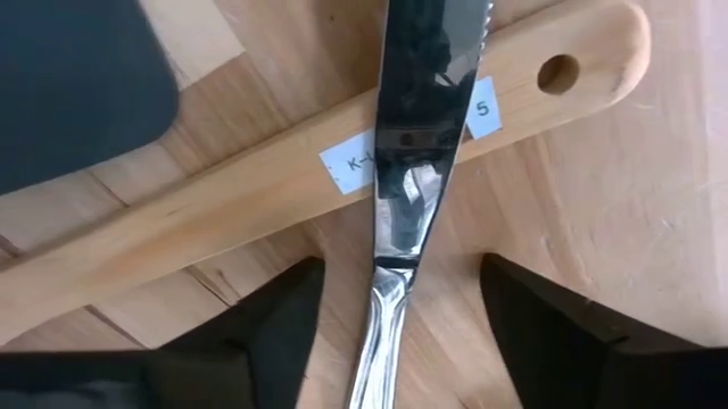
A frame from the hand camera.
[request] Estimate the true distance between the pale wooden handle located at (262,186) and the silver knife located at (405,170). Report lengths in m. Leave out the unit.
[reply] 0.03
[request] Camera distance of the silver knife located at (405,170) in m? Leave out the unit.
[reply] 0.08
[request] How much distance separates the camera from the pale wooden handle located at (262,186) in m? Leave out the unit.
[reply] 0.09
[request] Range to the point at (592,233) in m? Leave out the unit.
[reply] 0.10
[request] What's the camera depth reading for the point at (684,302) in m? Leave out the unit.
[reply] 0.12
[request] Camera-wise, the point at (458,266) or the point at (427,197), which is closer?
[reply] point at (427,197)
